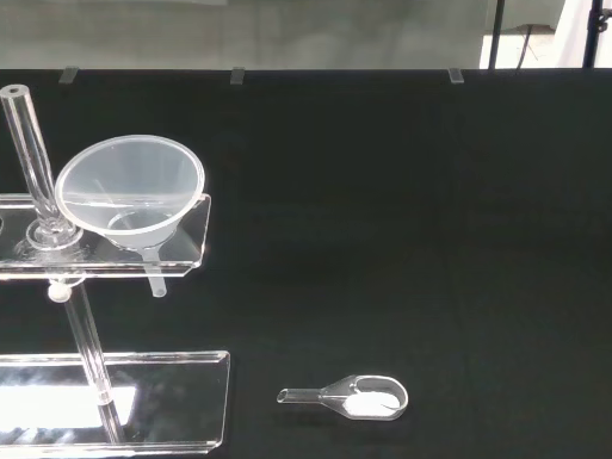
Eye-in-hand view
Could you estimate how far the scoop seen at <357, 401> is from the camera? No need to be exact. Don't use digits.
Fifty-nine centimetres
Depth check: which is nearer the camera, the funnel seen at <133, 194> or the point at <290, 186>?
The funnel seen at <133, 194>
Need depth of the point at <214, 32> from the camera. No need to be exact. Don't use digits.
One hundred twenty-two centimetres
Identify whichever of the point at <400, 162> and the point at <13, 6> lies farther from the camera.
The point at <13, 6>
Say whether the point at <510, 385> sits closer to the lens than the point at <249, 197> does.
Yes
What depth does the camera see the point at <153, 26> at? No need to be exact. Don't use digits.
One hundred twenty-one centimetres
